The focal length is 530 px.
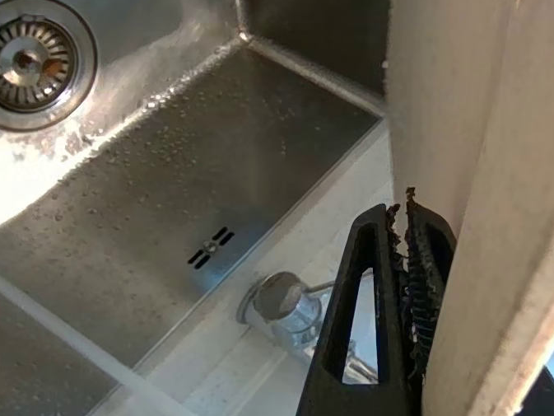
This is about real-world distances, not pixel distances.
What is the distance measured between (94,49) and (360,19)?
0.827 feet

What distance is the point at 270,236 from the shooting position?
518 millimetres

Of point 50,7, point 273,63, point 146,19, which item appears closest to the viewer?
point 50,7

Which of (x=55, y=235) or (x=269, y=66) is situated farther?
(x=269, y=66)

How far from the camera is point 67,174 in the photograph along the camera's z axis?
0.557 m

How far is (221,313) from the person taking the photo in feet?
1.606

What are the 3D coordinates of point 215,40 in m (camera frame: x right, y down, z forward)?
(-0.066, -0.187, 0.625)

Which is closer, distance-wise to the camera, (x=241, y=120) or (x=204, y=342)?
(x=204, y=342)

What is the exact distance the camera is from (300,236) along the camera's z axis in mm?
545

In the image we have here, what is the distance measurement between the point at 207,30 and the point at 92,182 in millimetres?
208

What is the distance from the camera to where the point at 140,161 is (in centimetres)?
56.6

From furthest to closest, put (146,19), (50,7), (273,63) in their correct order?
(273,63)
(146,19)
(50,7)

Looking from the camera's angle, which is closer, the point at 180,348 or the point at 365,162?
the point at 180,348

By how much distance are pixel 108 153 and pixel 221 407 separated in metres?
0.279

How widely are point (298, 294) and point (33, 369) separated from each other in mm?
225

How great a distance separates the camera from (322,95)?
0.611m

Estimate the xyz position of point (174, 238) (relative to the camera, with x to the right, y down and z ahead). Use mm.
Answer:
(-95, 30, 519)

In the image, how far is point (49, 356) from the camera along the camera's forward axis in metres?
0.463

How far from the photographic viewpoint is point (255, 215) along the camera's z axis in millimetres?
530

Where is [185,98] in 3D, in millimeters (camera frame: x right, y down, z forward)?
(-97, -118, 607)

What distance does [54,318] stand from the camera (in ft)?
1.574

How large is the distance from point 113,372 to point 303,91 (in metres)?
0.355

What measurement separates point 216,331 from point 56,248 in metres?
0.164
